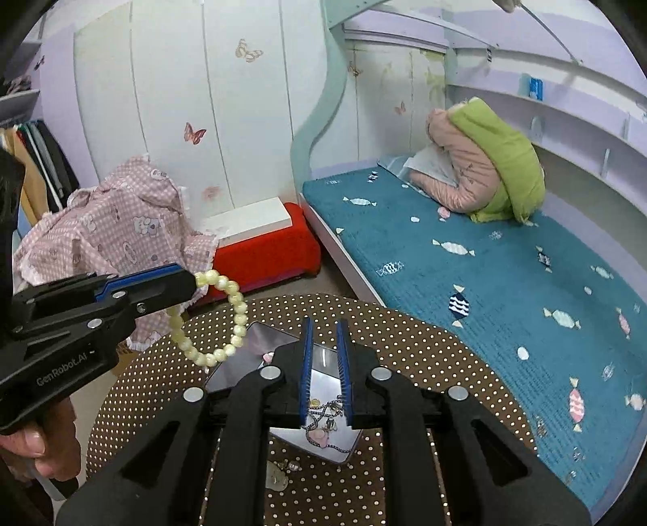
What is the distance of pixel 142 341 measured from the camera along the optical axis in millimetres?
661

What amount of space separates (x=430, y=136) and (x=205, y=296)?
1.441 metres

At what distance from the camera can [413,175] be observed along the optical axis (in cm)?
121.5

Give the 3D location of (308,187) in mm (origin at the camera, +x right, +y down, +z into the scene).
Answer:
(-81, -418, 1340)

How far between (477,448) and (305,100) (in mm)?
1434

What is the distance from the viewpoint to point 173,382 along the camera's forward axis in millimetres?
257

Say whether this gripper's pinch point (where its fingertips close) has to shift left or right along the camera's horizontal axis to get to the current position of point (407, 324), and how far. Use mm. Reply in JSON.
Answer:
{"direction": "right", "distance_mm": 108}

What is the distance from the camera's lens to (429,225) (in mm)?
975

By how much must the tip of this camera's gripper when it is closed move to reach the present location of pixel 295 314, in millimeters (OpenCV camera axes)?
(-38, 33, 209)

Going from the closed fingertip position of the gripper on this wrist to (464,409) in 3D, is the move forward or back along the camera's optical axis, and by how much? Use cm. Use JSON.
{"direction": "back", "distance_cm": 7.6}

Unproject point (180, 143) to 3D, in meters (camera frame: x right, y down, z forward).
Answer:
(-0.741, -0.623, 1.032)

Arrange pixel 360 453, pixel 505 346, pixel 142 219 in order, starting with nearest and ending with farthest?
pixel 360 453
pixel 505 346
pixel 142 219

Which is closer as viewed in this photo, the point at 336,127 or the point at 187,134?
the point at 187,134

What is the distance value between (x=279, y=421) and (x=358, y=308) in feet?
0.920

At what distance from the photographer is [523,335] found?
519 mm

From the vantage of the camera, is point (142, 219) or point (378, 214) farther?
point (378, 214)

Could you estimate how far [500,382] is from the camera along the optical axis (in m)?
0.214

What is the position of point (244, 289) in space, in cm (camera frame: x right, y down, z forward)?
(-41.5, 13.8, 126.8)

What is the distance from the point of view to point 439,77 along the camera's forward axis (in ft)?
3.987

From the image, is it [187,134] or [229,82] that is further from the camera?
[187,134]

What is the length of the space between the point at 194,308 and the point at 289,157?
989 millimetres

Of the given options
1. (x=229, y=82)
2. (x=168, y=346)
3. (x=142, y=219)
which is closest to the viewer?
(x=168, y=346)

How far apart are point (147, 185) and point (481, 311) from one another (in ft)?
4.313

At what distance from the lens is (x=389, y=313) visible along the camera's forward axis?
0.322 meters

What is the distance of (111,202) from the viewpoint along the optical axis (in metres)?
0.624

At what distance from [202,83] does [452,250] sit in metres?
1.372

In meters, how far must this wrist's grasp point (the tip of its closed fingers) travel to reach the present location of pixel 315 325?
0.196
